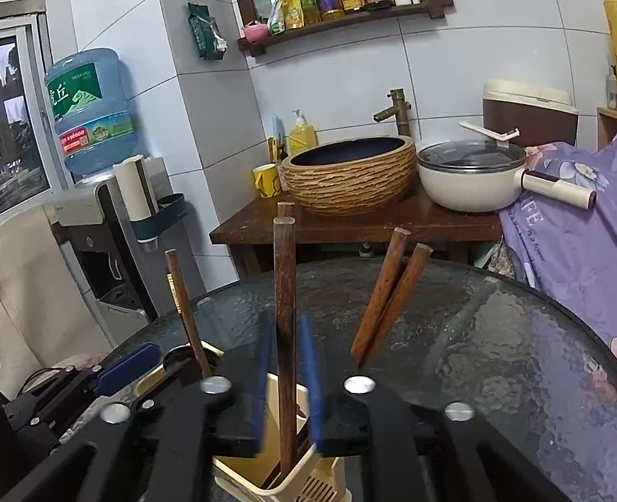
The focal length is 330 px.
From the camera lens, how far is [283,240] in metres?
0.12

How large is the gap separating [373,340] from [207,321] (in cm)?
46.3

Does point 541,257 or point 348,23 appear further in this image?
point 348,23

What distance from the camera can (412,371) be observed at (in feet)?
1.21

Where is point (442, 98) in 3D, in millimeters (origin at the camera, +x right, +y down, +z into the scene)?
(456, -498, 948)

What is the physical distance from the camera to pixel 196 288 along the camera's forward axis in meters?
1.16

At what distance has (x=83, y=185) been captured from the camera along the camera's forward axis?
2.686 feet

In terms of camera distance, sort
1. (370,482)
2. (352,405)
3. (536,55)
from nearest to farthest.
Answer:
(370,482), (352,405), (536,55)

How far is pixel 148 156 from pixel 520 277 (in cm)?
112.9

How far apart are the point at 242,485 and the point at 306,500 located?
0.05m

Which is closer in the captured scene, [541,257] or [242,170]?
[541,257]

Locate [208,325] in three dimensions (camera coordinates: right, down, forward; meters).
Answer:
(-0.170, 0.130, 0.539)

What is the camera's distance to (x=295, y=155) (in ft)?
3.25

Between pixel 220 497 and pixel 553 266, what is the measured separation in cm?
69.2

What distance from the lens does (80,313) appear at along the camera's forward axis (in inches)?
39.02

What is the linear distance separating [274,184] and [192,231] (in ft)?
1.10

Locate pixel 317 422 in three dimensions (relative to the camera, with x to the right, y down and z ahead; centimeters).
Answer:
(0.3, 4.0, 7.0)

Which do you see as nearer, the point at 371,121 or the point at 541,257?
the point at 541,257

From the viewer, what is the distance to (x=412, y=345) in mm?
410

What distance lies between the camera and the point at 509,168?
1.960ft

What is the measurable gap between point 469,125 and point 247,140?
76.9 centimetres

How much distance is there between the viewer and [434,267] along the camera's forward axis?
22.01 inches

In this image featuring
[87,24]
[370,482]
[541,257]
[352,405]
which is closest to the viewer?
[370,482]
